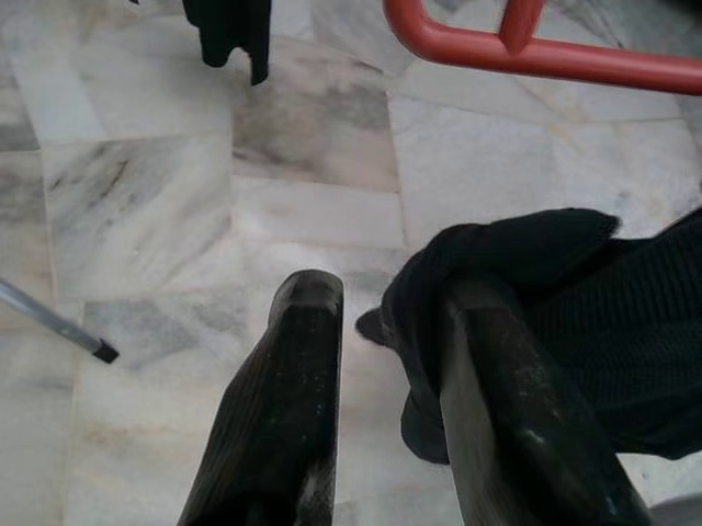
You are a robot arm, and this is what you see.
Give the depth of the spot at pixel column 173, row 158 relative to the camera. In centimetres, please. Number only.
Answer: 82.2
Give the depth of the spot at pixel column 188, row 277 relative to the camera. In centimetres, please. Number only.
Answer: 74.2
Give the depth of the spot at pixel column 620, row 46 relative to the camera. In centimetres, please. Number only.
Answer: 99.3
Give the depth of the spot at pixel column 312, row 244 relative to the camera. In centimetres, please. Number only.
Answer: 77.9
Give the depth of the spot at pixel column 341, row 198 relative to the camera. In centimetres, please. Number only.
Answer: 81.6
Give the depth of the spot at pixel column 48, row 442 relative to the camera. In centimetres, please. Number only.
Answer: 64.2
